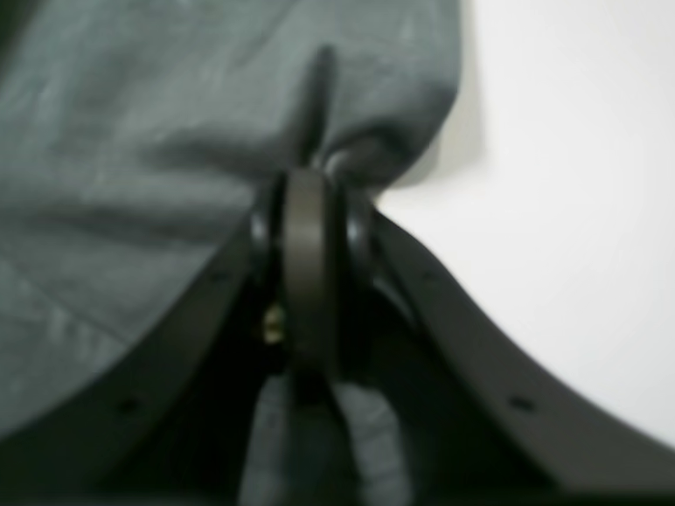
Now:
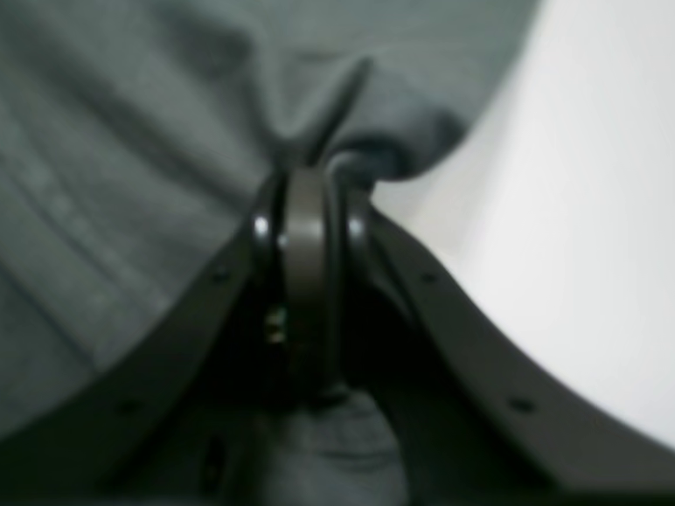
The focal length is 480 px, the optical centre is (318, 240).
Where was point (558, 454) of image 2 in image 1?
on the gripper
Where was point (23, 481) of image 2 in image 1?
on the gripper
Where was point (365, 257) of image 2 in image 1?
on the gripper
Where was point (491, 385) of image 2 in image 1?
on the gripper
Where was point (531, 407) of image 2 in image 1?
on the gripper
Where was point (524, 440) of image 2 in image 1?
on the gripper
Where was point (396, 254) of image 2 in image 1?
on the gripper
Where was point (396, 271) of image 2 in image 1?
on the gripper
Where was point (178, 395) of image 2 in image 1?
on the gripper
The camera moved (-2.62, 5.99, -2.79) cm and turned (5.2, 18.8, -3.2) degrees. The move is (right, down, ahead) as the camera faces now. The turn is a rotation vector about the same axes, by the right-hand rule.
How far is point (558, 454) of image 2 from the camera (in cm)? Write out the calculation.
Same point in image 1: it moves with the camera, so can't triangulate
Depth ≈ 5.0 cm
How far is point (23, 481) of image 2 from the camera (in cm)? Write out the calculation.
Same point in image 1: it moves with the camera, so can't triangulate
Depth ≈ 4.6 cm
